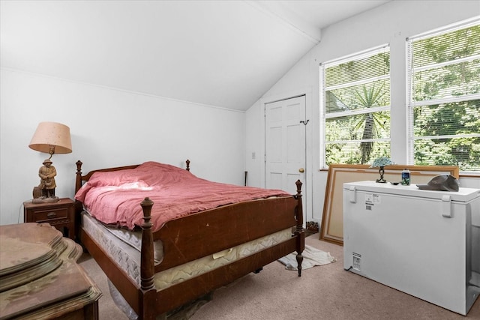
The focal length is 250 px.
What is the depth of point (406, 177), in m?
2.37
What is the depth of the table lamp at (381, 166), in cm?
263.3
